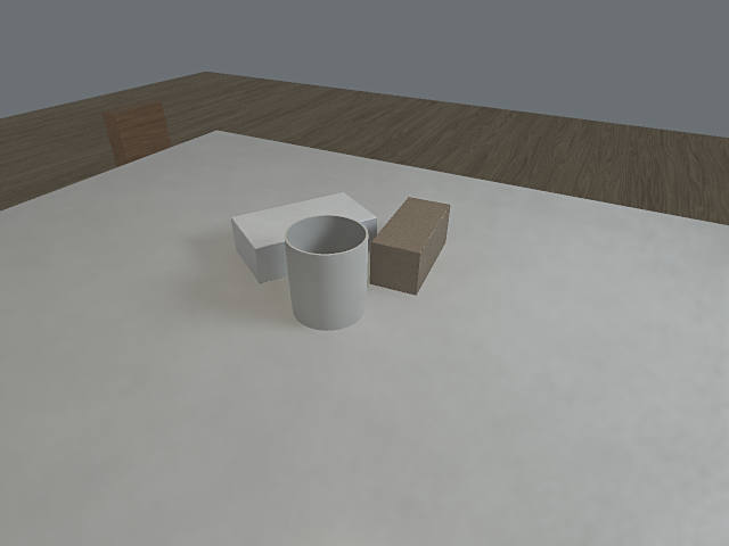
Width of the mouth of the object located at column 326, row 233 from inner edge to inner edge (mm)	71 mm
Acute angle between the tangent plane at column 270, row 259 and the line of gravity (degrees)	0°
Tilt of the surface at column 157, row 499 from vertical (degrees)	90°
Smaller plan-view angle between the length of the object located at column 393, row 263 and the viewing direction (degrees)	22°
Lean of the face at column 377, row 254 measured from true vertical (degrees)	0°
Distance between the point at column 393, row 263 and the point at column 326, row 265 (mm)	100 mm
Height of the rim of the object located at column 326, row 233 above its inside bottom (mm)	81 mm
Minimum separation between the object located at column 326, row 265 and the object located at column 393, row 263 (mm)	20 mm
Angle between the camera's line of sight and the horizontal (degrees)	34°
